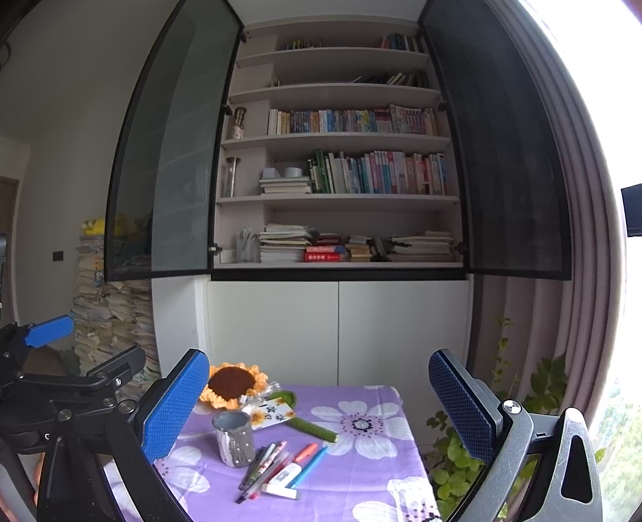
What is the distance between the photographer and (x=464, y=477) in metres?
0.431

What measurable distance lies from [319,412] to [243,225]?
0.769m

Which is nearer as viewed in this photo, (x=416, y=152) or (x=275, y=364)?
(x=275, y=364)

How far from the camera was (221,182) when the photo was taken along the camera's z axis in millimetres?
1010

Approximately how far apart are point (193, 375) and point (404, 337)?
0.922 meters

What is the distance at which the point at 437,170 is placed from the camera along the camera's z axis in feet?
3.438

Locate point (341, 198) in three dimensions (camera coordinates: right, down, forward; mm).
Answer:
(79, -237, 973)

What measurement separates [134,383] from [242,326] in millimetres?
788

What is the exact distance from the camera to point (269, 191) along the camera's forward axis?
0.999m

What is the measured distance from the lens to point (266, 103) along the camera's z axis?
1048 mm

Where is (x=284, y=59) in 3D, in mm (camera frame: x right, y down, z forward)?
(-181, -1042, 1043)

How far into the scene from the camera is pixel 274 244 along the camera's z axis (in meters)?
1.000

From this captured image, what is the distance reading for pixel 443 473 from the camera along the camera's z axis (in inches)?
18.76

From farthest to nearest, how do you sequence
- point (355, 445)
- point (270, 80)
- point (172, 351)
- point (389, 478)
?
point (270, 80)
point (172, 351)
point (355, 445)
point (389, 478)

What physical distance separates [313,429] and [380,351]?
1.641ft

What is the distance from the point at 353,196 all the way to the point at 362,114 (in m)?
0.480

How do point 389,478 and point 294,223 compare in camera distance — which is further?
point 294,223

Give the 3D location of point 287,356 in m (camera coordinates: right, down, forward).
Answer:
(-0.126, 0.357, 0.932)

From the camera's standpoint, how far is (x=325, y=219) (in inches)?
49.04

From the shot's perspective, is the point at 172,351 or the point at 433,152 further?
the point at 433,152

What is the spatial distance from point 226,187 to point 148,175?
42.7 centimetres

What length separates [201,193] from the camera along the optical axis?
0.907 metres

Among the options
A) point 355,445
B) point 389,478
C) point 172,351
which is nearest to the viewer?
point 389,478
